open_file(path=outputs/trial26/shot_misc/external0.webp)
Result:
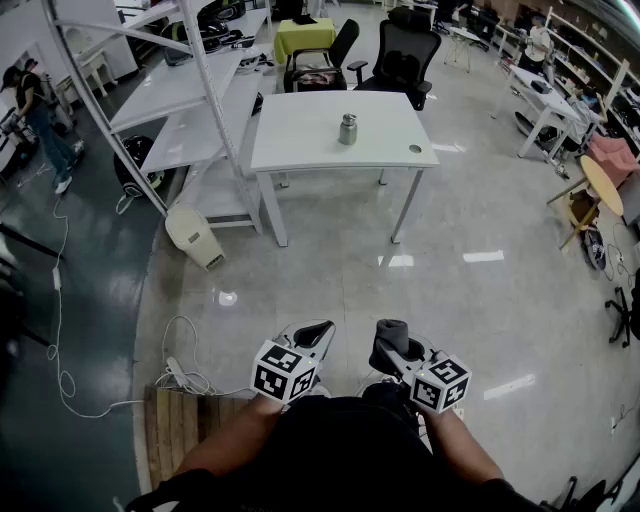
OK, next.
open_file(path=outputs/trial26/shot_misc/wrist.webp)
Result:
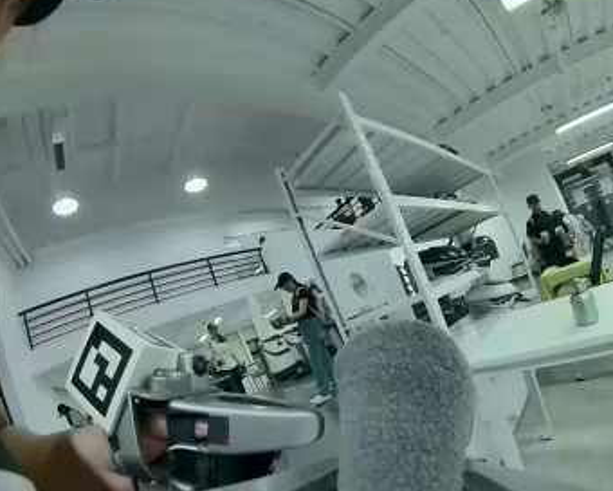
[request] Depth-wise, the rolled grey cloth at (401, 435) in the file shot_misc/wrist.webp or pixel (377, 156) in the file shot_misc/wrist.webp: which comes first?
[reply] Measured from the camera, the closer of the rolled grey cloth at (401, 435) in the file shot_misc/wrist.webp and pixel (377, 156) in the file shot_misc/wrist.webp is the rolled grey cloth at (401, 435) in the file shot_misc/wrist.webp.
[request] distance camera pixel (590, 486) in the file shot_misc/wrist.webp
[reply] The z-distance from the camera to pixel (590, 486) in the file shot_misc/wrist.webp is 1.3 feet.
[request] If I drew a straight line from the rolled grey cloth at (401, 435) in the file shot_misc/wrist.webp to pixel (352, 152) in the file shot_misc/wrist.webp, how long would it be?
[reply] The distance of the rolled grey cloth at (401, 435) in the file shot_misc/wrist.webp from pixel (352, 152) in the file shot_misc/wrist.webp is about 5.2 feet.
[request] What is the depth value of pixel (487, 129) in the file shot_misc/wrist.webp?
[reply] Pixel (487, 129) in the file shot_misc/wrist.webp sits 12.0 feet from the camera.
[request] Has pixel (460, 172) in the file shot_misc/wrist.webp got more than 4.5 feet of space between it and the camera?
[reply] yes
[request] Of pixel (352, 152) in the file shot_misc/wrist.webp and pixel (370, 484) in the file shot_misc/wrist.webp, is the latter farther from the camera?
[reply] no
